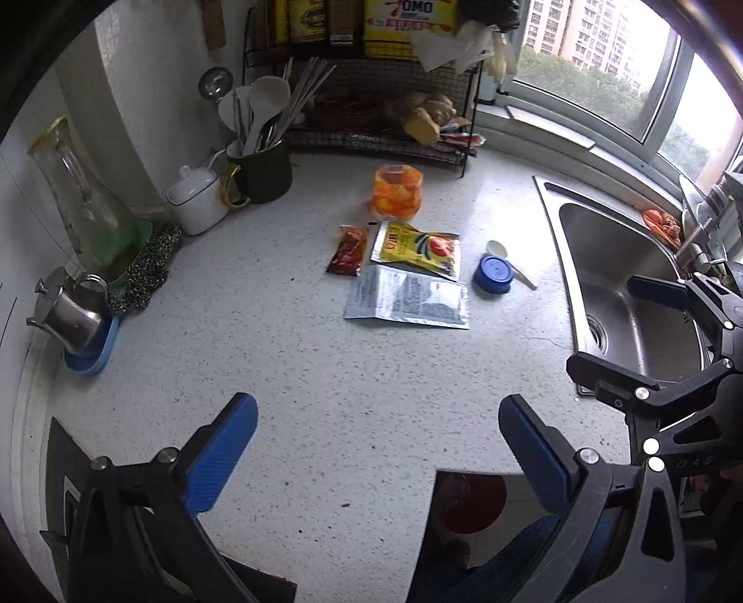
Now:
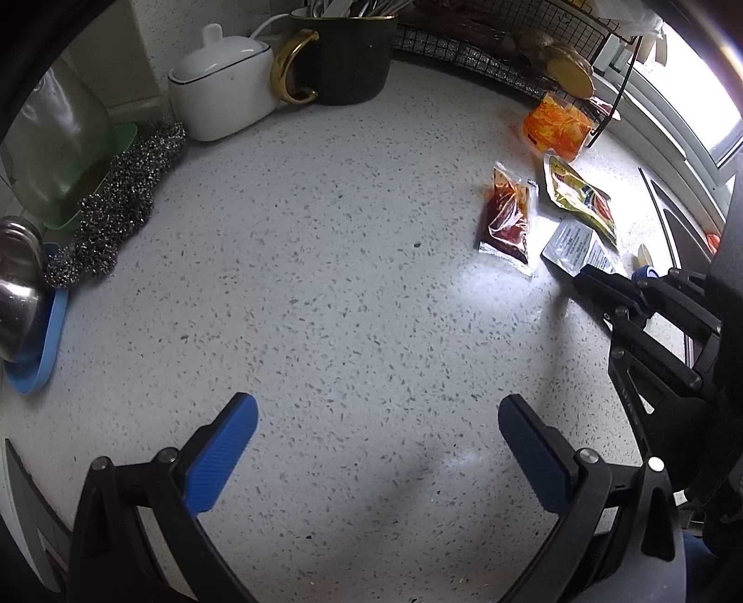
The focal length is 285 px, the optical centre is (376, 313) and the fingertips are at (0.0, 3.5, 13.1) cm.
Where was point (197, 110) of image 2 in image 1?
[185, 217]
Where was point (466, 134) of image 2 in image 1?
[339, 205]
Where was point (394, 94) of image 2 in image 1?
[299, 186]
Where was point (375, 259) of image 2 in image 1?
[271, 290]
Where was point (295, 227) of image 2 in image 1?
[236, 278]
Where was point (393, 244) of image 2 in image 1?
[280, 281]
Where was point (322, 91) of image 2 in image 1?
[253, 197]
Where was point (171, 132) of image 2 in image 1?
[173, 232]
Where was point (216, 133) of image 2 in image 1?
[198, 230]
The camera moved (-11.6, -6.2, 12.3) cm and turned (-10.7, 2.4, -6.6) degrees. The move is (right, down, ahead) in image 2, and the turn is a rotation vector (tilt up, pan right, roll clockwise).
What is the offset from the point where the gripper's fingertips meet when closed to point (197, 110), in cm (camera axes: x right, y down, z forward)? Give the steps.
Match in image 1: (185, 217)
Lens distortion: too large to triangulate
Estimated depth: about 12.6 cm
Right of the camera: about -12.1 cm
Down from the camera: about -13.7 cm
From the fingertips = (right, down, depth) - fingertips = (-12.1, -13.7, 12.6) - (0.0, 3.5, 13.1) = (-12.1, -17.2, -0.5) cm
Between the fingers? no
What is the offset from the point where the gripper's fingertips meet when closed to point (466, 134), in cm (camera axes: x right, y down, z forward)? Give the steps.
Match in image 1: (339, 205)
Lens distortion: too large to triangulate
Estimated depth: about 19.2 cm
Right of the camera: about 7.4 cm
Down from the camera: about -14.7 cm
From the fingertips = (right, down, depth) - fingertips = (7.4, -14.7, 19.2) - (0.0, 3.5, 13.1) = (7.4, -18.2, 6.1) cm
Between the fingers? no
